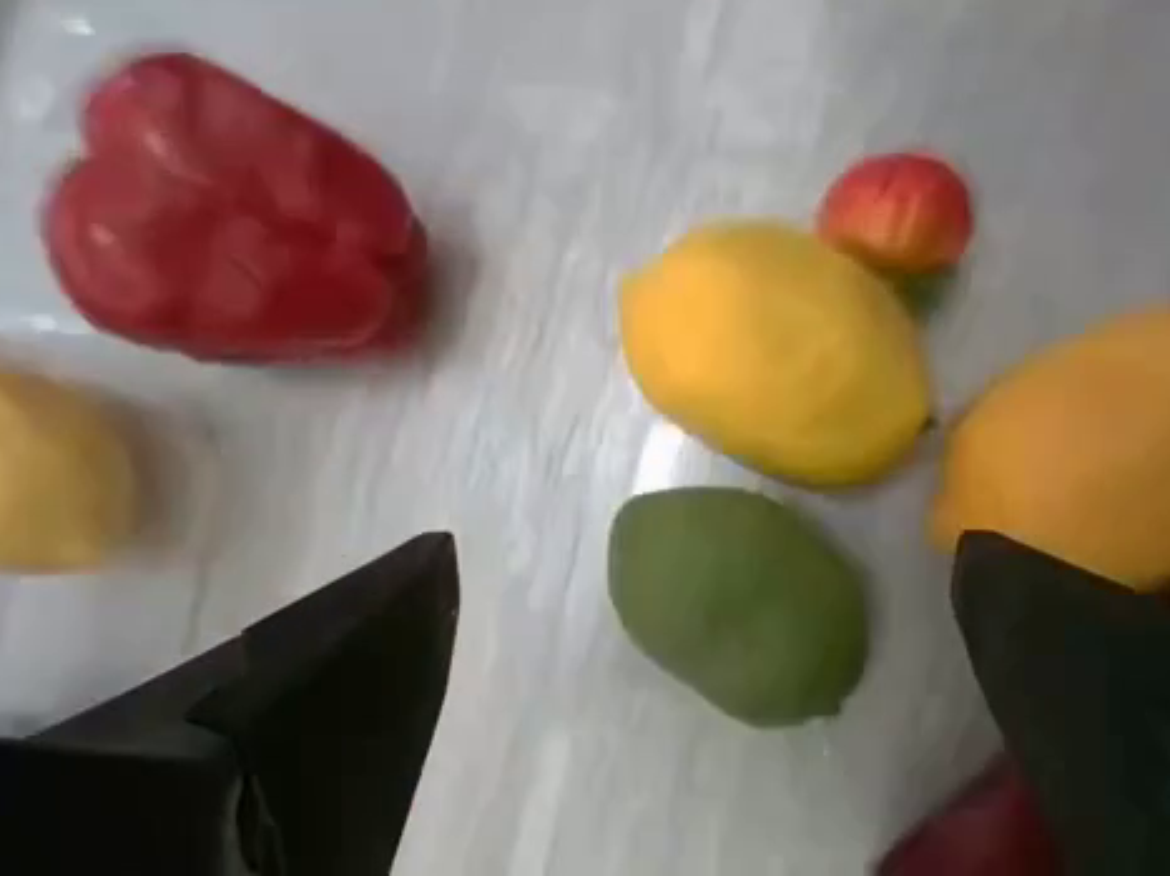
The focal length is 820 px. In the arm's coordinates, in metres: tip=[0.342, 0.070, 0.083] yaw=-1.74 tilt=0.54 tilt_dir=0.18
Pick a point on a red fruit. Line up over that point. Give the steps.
Red fruit: pixel (892, 214)
Where the gripper would land: (738, 569)
Error right in the image ≈ 0.034 m
Error up in the image ≈ 0.074 m
Image right, in the arm's axes = (cos(yaw), sin(yaw)) = (cos(-1.74), sin(-1.74)) = (-0.168, -0.986)
Image up, in the arm's axes = (-sin(yaw), cos(yaw)) = (0.986, -0.168)
Move = error right × image right + error up × image up = 0.034 × (-0.168, -0.986) + 0.074 × (0.986, -0.168) = (0.067, -0.046) m
Goal = tip + move = (0.342, 0.070) + (0.067, -0.046) = (0.409, 0.024) m
Length of the move = √(0.067² + (-0.046)²) = 0.081 m
Lined up to begin with (within 0.02 m)? 0.081 ≥ 0.02, so no
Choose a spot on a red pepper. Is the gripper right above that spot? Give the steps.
Red pepper: pixel (234, 234)
Where the gripper would land: (738, 569)
Error right in the image ≈ -0.105 m
Error up in the image ≈ 0.071 m
Image right, in the arm's axes = (cos(yaw), sin(yaw)) = (cos(-1.74), sin(-1.74)) = (-0.168, -0.986)
Image up, in the arm's axes = (-sin(yaw), cos(yaw)) = (0.986, -0.168)
Move = error right × image right + error up × image up = -0.105 × (-0.168, -0.986) + 0.071 × (0.986, -0.168) = (0.088, 0.092) m
Goal = tip + move = (0.342, 0.070) + (0.088, 0.092) = (0.430, 0.162) m
Length of the move = √(0.088² + 0.092²) = 0.127 m
Lined up (within 0.02 m)? 0.127 ≥ 0.02, so no
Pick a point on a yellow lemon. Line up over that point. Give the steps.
Yellow lemon: pixel (769, 337)
Where the gripper would land: (738, 569)
Error right in the image ≈ 0.008 m
Error up in the image ≈ 0.044 m
Image right, in the arm's axes = (cos(yaw), sin(yaw)) = (cos(-1.74), sin(-1.74)) = (-0.168, -0.986)
Image up, in the arm's axes = (-sin(yaw), cos(yaw)) = (0.986, -0.168)
Move = error right × image right + error up × image up = 0.008 × (-0.168, -0.986) + 0.044 × (0.986, -0.168) = (0.042, -0.015) m
Goal = tip + move = (0.342, 0.070) + (0.042, -0.015) = (0.384, 0.055) m
Length of the move = √(0.042² + (-0.015)²) = 0.045 m
Lined up to begin with (within 0.02 m)? 0.045 ≥ 0.02, so no
